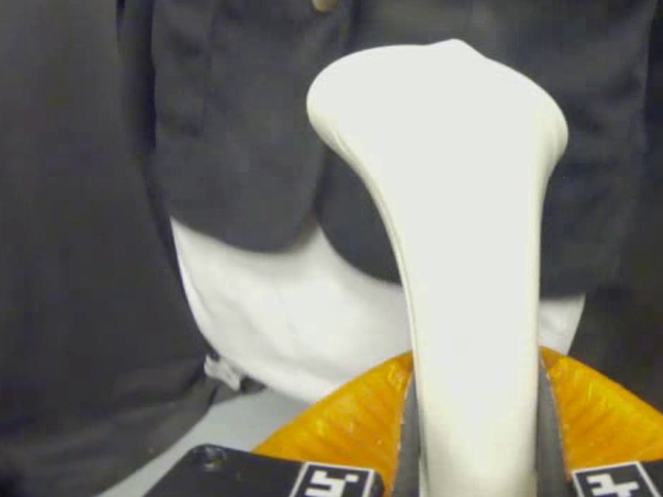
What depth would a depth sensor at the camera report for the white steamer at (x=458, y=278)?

129 millimeters

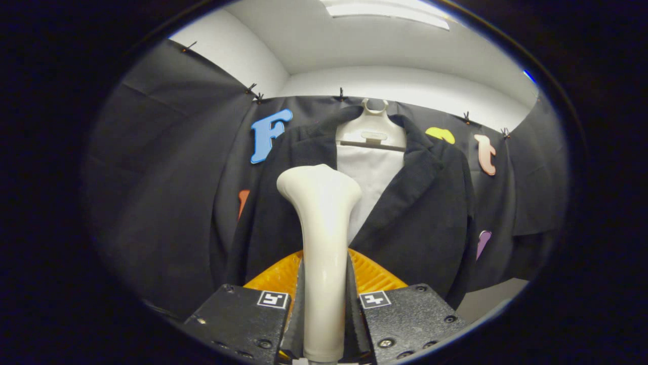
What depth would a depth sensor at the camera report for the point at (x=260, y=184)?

284 millimeters

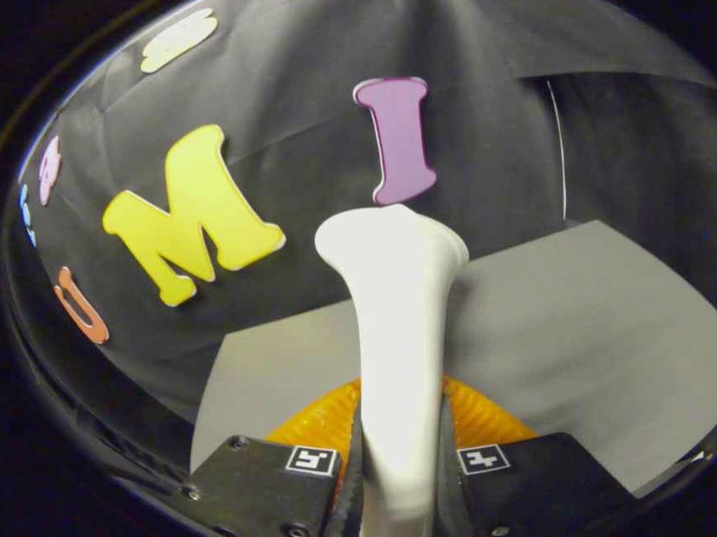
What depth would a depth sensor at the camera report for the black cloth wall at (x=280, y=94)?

366 millimeters

